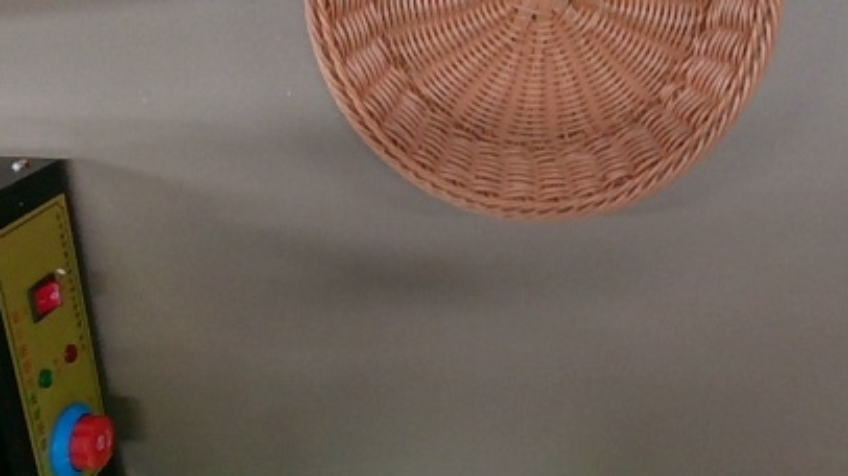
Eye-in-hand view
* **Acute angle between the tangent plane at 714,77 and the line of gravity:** 32 degrees
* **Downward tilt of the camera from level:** 68 degrees
